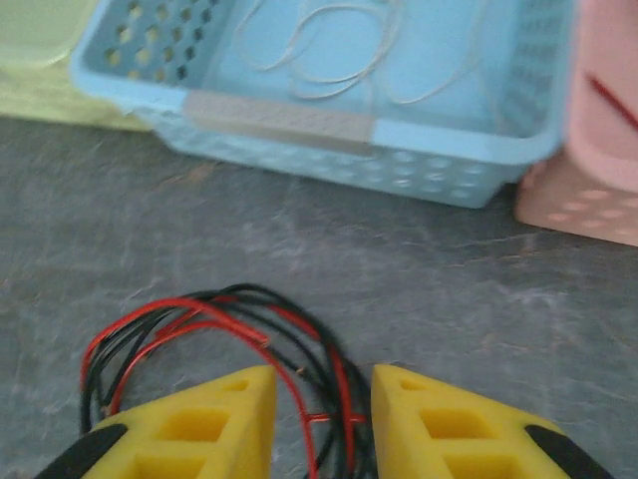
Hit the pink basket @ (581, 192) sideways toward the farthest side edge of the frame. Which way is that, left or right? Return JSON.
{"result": "left"}
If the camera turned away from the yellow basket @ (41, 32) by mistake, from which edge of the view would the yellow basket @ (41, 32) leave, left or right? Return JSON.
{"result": "left"}
